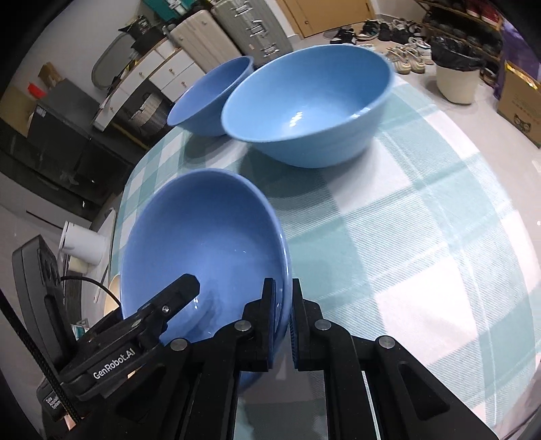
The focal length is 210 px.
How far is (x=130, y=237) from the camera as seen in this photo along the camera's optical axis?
157mm

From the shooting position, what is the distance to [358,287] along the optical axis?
0.517 feet

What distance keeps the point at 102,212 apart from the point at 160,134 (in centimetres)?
134.0

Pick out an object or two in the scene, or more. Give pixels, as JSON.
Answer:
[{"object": "white bin", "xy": [456, 81]}]

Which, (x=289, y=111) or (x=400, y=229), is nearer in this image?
(x=400, y=229)

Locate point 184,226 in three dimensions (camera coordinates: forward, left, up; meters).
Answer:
(0.181, 0.091, 0.008)

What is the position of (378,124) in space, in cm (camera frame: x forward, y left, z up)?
(13.7, -7.9, 8.9)

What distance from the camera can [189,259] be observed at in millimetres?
191

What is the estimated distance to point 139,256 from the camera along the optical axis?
166 millimetres

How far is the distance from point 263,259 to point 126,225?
42.0 centimetres

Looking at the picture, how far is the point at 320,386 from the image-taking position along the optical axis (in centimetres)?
14.0

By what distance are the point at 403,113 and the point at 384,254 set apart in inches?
6.93

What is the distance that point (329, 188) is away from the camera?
0.655 ft

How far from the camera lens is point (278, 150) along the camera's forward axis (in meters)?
0.14

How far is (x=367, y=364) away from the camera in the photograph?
64 mm

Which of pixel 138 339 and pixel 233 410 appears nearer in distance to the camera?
pixel 233 410

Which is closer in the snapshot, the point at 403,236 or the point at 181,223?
the point at 403,236

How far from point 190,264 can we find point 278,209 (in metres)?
0.11
